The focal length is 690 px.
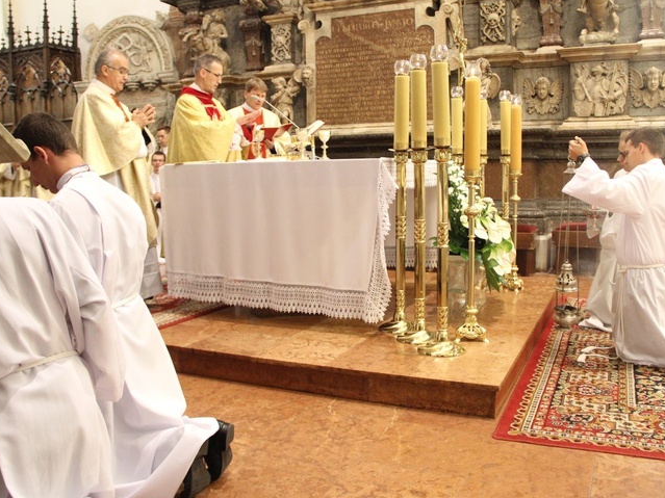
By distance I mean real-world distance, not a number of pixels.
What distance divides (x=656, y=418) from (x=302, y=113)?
6153mm

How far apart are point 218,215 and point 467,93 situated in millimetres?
1836

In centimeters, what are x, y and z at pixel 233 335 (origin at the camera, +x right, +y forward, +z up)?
(-59, 417, -52)

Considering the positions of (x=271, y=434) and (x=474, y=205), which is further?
(x=474, y=205)

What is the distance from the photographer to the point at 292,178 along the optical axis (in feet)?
13.9

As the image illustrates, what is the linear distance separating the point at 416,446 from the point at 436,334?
99 centimetres

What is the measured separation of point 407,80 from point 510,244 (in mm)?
1201

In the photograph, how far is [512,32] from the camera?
7.39 m

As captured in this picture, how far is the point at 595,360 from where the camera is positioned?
13.0ft

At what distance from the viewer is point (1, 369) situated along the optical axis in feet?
5.67

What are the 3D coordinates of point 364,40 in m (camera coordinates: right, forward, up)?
(0.37, 7.85, 2.36)

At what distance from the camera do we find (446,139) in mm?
3541

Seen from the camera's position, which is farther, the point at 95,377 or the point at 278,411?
the point at 278,411

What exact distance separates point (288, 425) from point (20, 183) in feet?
14.6

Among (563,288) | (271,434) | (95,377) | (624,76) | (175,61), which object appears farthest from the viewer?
(175,61)

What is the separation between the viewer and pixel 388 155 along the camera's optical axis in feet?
25.2

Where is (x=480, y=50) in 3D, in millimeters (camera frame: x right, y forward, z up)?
(1560, 7312, 2098)

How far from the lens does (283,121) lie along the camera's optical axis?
7940mm

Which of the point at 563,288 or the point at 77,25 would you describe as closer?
the point at 563,288

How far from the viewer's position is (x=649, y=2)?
6.89 metres

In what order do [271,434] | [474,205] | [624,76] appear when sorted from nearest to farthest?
1. [271,434]
2. [474,205]
3. [624,76]

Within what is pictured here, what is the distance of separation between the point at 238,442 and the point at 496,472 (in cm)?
105

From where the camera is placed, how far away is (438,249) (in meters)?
3.63
